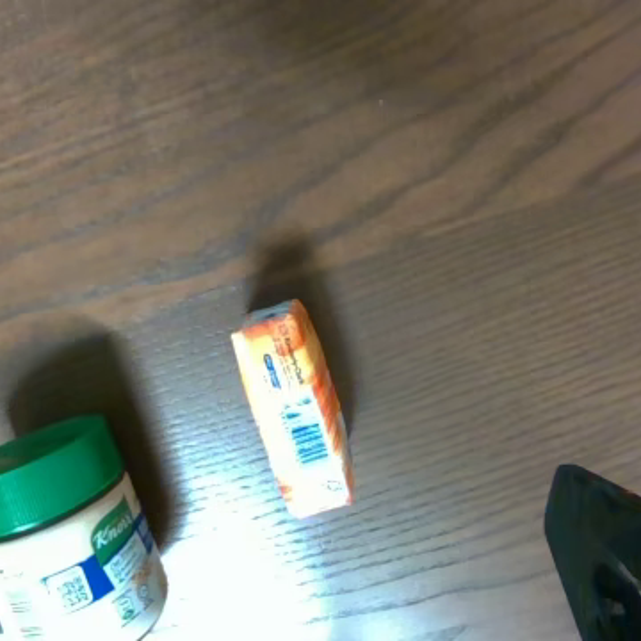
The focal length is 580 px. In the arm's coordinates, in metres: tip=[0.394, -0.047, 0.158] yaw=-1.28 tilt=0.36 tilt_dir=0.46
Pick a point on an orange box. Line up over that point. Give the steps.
Orange box: at (287, 380)
Where the gripper would land: (261, 391)
Error right in the picture: about 0.010 m
Error up in the picture: about 0.004 m
Picture right, in the arm's axes = (cos(yaw), sin(yaw)) = (cos(-1.28), sin(-1.28)) = (0.287, -0.958)
Picture up, in the arm's axes = (-sin(yaw), cos(yaw)) = (0.958, 0.287)
Move = error right * picture right + error up * picture up = 0.010 * (0.287, -0.958) + 0.004 * (0.958, 0.287) = (0.007, -0.008) m
Goal = tip + move = (0.394, -0.047) + (0.007, -0.008) = (0.401, -0.055) m
Length of the move = sqrt(0.007^2 + (-0.008)^2) = 0.011 m
Already lined up (within 0.02 m)? 0.011 < 0.02, so yes
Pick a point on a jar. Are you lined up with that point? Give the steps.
Jar: at (61, 543)
Where the gripper would land: (261, 391)
Error right in the picture: about -0.071 m
Error up in the picture: about -0.056 m
Picture right, in the arm's axes = (cos(yaw), sin(yaw)) = (cos(-1.28), sin(-1.28)) = (0.287, -0.958)
Picture up, in the arm's axes = (-sin(yaw), cos(yaw)) = (0.958, 0.287)
Move = error right * picture right + error up * picture up = -0.071 * (0.287, -0.958) + (-0.056) * (0.958, 0.287) = (-0.074, 0.052) m
Goal = tip + move = (0.394, -0.047) + (-0.074, 0.052) = (0.320, 0.005) m
Length of the move = sqrt((-0.074)^2 + 0.052^2) = 0.090 m
Lined up (within 0.02 m)? 0.090 >= 0.02, so no
